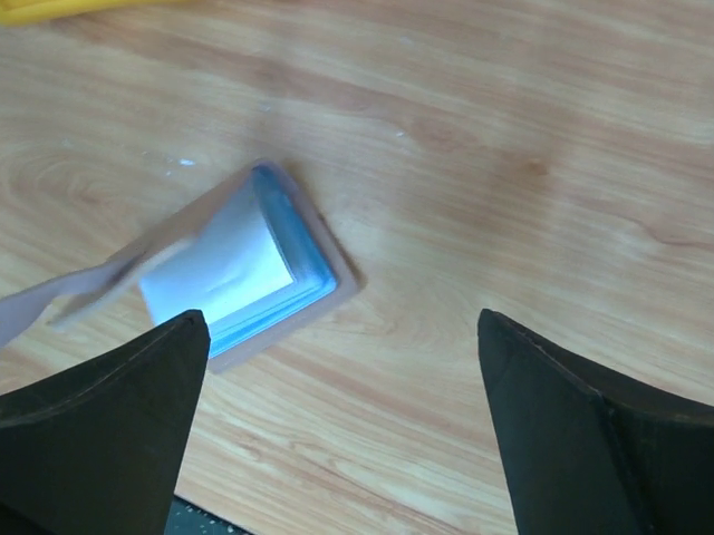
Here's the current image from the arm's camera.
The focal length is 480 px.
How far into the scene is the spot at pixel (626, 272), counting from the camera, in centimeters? Looks like 21.2 centimeters.
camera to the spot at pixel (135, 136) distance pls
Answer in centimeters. About 25.8 centimeters.
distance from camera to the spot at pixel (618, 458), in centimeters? Its depth is about 7.2 centimeters.
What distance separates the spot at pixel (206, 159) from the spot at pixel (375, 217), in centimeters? ~9.5 centimeters
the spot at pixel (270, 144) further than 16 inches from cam No.
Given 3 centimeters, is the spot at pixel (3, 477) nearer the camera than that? No.
